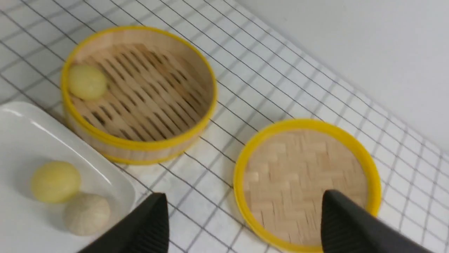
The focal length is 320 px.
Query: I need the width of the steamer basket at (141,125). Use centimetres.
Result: 22.0 cm
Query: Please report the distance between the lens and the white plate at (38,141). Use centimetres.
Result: 43.7 cm
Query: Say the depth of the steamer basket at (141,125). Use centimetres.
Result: 47.5 cm
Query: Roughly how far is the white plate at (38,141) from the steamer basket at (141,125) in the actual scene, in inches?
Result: 5.4 in
